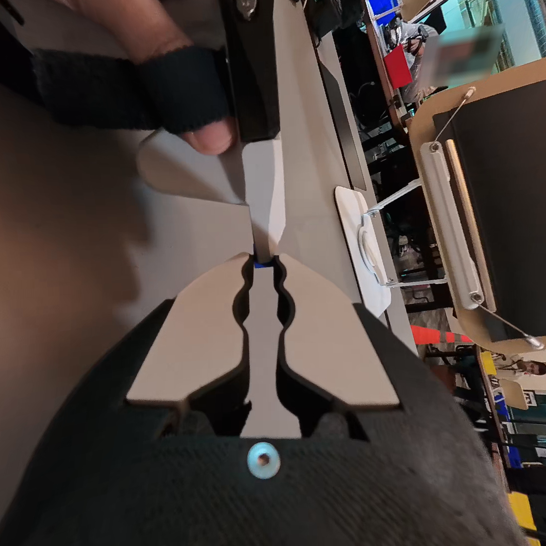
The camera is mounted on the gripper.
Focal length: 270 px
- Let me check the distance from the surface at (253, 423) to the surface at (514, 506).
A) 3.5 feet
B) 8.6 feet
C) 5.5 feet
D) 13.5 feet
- B
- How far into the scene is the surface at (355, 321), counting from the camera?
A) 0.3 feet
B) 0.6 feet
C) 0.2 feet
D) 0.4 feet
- A
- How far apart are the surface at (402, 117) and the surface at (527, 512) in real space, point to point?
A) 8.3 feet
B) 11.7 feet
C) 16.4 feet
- A
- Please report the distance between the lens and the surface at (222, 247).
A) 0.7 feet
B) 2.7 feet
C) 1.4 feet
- A
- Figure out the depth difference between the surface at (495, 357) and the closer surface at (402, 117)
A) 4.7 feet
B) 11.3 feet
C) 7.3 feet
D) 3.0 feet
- C
